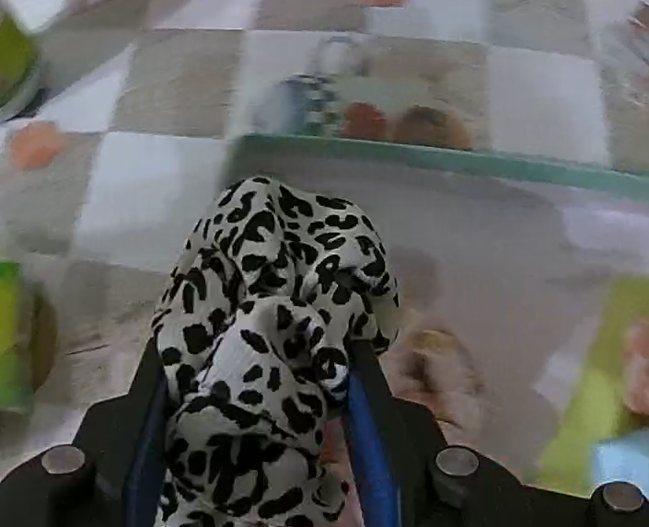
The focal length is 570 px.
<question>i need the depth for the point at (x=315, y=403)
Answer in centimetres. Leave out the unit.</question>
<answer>10.4</answer>
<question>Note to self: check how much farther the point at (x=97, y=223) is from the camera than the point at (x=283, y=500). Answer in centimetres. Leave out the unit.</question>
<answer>14.6</answer>
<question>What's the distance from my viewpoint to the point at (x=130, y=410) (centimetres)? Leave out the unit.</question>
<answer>9.0</answer>
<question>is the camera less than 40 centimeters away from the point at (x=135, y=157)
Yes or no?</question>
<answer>yes</answer>
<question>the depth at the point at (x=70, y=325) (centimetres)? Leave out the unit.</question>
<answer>22.8</answer>
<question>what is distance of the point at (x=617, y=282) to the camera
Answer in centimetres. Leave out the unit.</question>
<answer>22.2</answer>
